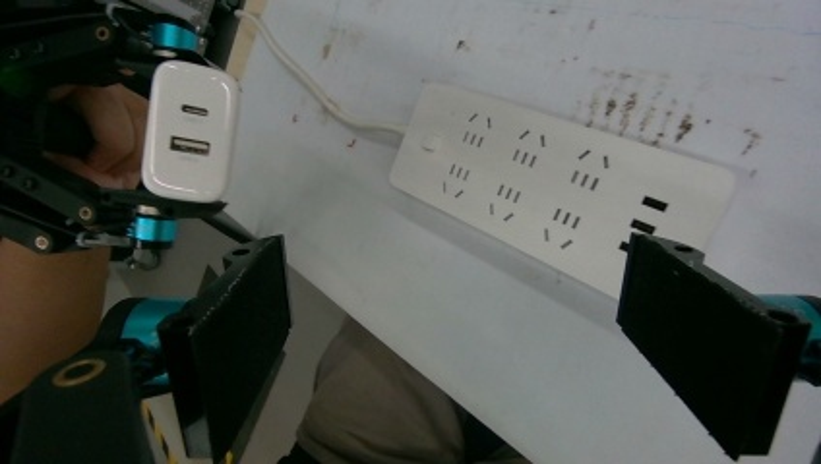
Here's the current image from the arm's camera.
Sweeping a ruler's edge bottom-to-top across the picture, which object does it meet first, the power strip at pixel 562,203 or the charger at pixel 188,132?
The power strip

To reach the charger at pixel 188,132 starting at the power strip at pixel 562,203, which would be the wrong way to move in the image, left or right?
Right

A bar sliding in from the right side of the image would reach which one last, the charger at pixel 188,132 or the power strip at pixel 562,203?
The charger

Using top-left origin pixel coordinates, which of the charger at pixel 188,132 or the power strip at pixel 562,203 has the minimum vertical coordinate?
The charger

